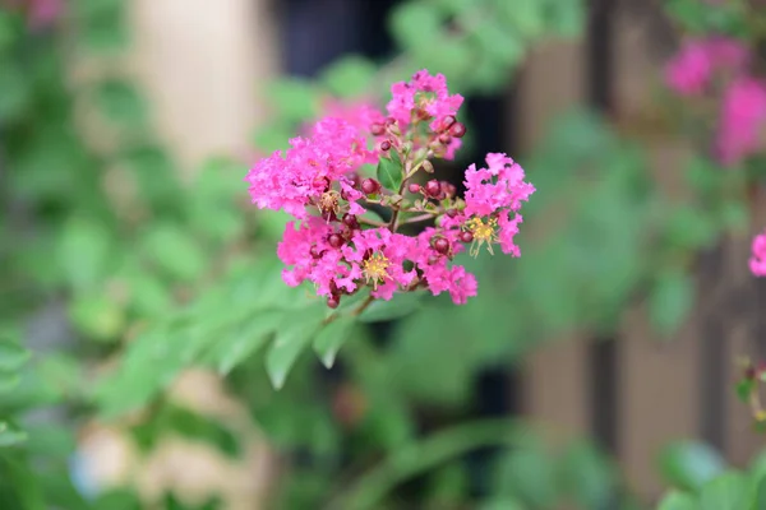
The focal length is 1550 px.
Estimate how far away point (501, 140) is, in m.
1.458
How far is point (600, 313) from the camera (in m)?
1.202
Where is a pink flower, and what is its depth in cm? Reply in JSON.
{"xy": [307, 167], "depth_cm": 60.9}
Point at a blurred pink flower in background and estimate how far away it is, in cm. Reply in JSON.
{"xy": [704, 64], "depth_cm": 107.6}
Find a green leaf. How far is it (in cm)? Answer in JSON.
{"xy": [291, 342], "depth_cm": 66.0}
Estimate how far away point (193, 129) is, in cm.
133.9
